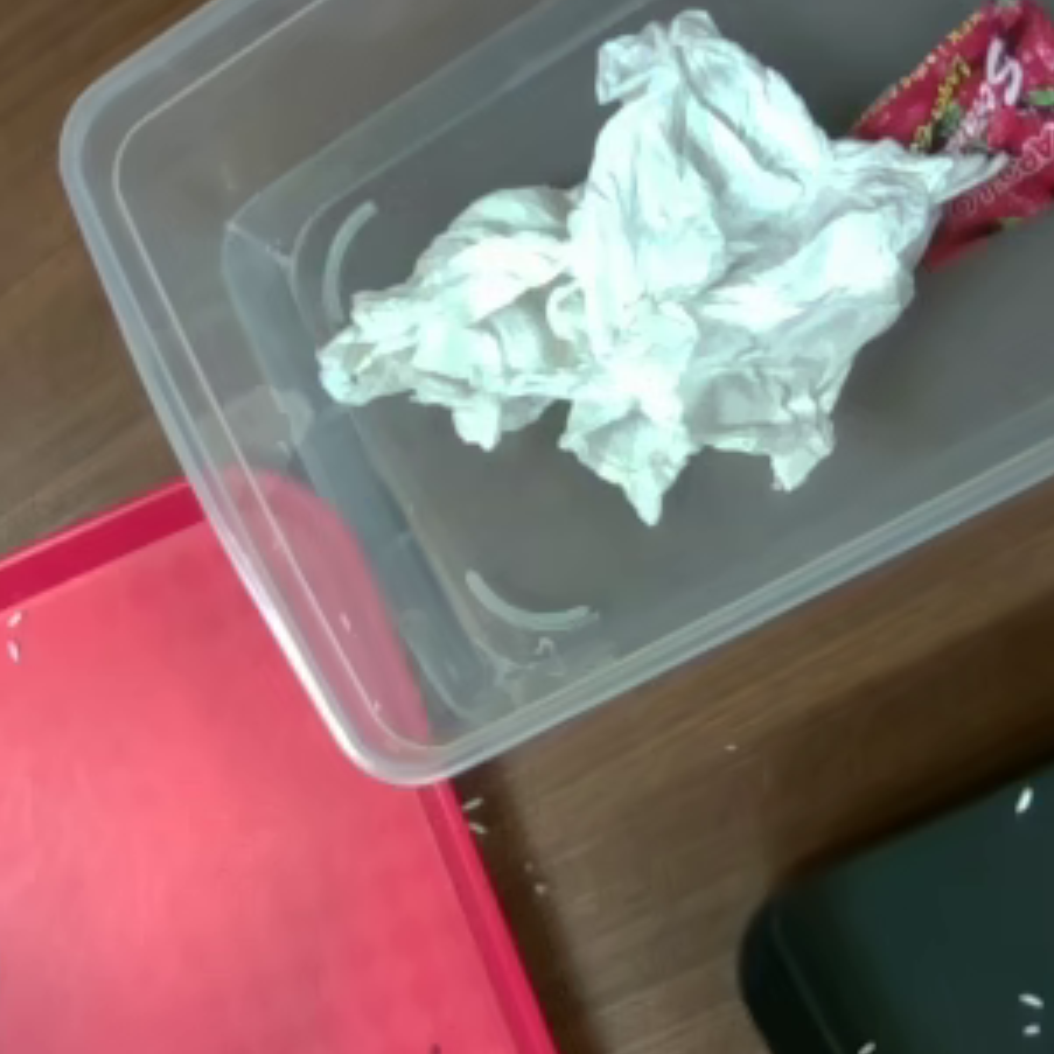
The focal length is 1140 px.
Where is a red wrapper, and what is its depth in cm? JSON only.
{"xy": [1010, 96], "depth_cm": 30.7}
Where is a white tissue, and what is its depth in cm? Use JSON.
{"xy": [667, 295], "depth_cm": 30.4}
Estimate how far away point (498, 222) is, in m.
0.32
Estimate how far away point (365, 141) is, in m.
0.35
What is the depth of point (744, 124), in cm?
30.7
